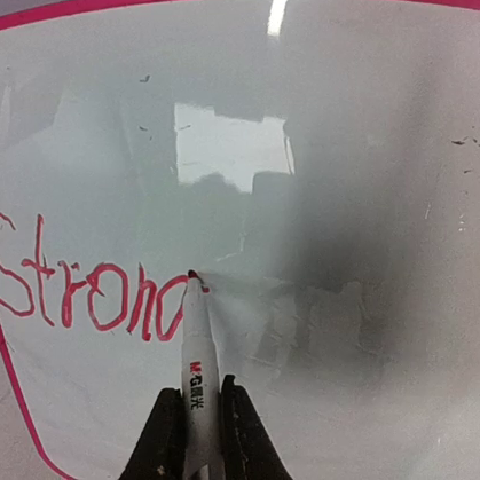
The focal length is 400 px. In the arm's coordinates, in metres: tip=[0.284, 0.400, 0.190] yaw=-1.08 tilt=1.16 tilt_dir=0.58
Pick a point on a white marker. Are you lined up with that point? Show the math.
White marker: at (199, 374)
Where the gripper would land, going straight down: (263, 446)
Gap right in the image ≈ -0.003 m
Gap up in the image ≈ 0.007 m
Image right, in the arm's axes = (cos(yaw), sin(yaw)) = (cos(-1.08), sin(-1.08)) = (0.471, -0.882)
Image up, in the arm's axes = (-sin(yaw), cos(yaw)) = (0.882, 0.471)
Move = gap right · image right + gap up · image up = -0.003 · (0.471, -0.882) + 0.007 · (0.882, 0.471) = (0.005, 0.006) m
Target = tip + move = (0.284, 0.400) + (0.005, 0.006) = (0.289, 0.406) m
Length of the move = √(0.005² + 0.006²) = 0.008 m
Lined up (within 0.02 m)? 0.008 < 0.02, so yes
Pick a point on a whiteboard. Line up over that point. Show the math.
Whiteboard: at (347, 148)
Where the gripper would land, going straight down: (263, 446)
Gap right in the image ≈ 0.049 m
Gap up in the image ≈ 0.068 m
Image right, in the arm's axes = (cos(yaw), sin(yaw)) = (cos(-1.08), sin(-1.08)) = (0.471, -0.882)
Image up, in the arm's axes = (-sin(yaw), cos(yaw)) = (0.882, 0.471)
Move = gap right · image right + gap up · image up = 0.049 · (0.471, -0.882) + 0.068 · (0.882, 0.471) = (0.083, -0.011) m
Target = tip + move = (0.284, 0.400) + (0.083, -0.011) = (0.367, 0.389) m
Length of the move = √(0.083² + (-0.011)²) = 0.084 m
Lined up before moving (within 0.02 m)? 0.084 ≥ 0.02, so no
